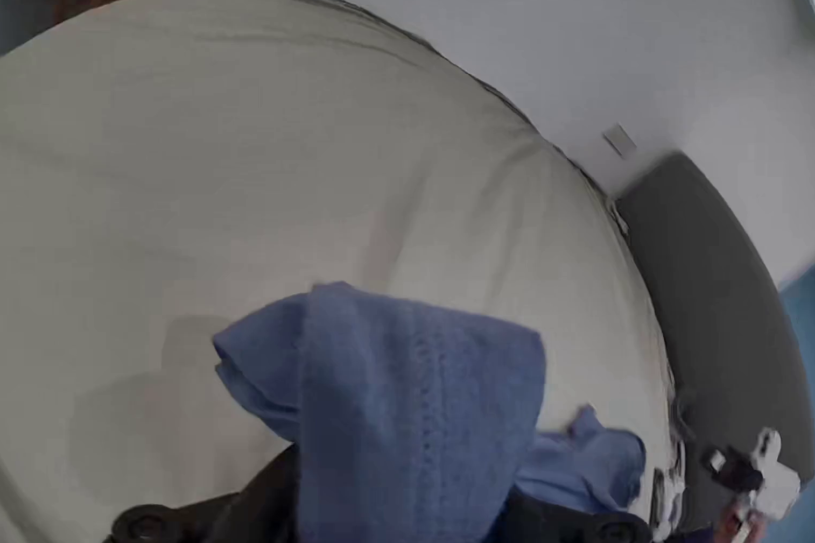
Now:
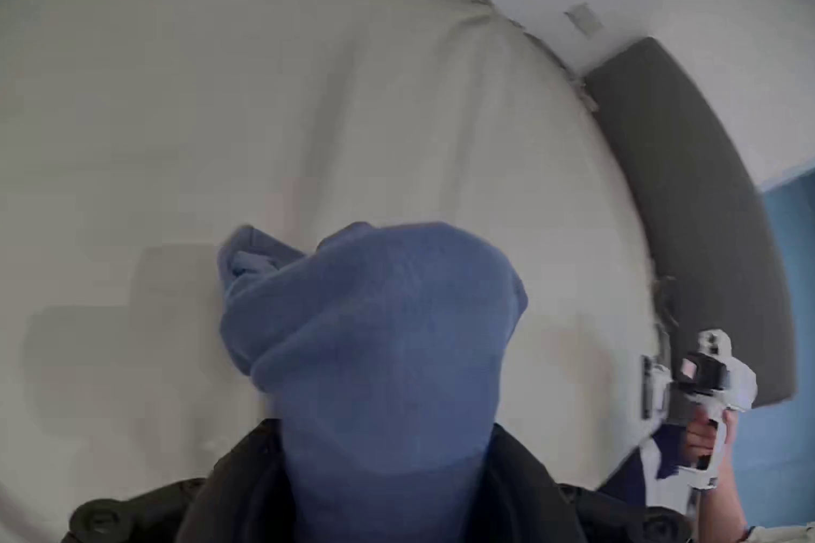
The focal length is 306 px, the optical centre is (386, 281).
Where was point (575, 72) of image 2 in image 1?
[609, 195]
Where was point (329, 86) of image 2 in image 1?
[386, 214]
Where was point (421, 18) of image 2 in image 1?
[469, 146]
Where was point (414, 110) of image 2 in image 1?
[456, 241]
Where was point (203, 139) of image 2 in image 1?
[279, 247]
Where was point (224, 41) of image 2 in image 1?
[302, 157]
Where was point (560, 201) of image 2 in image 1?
[583, 325]
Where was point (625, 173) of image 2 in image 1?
[652, 290]
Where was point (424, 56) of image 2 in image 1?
[470, 187]
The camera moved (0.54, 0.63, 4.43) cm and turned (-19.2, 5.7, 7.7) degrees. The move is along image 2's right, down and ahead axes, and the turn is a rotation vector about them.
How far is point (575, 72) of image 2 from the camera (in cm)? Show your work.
Match in image 1: (609, 195)
Lens distortion: too large to triangulate
Estimated depth ≈ 105.7 cm
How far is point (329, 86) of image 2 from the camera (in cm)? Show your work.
Match in image 1: (386, 214)
Lens distortion: too large to triangulate
Estimated depth ≈ 25.6 cm
